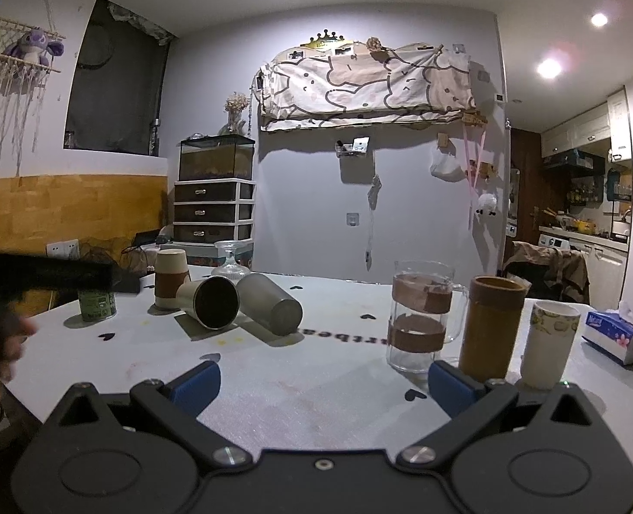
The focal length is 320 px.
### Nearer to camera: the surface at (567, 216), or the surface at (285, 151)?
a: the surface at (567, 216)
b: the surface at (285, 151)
b: the surface at (285, 151)

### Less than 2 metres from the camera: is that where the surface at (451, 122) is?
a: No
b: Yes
b: Yes

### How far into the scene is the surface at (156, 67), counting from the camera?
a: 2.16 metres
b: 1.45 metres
b: 1.45 metres

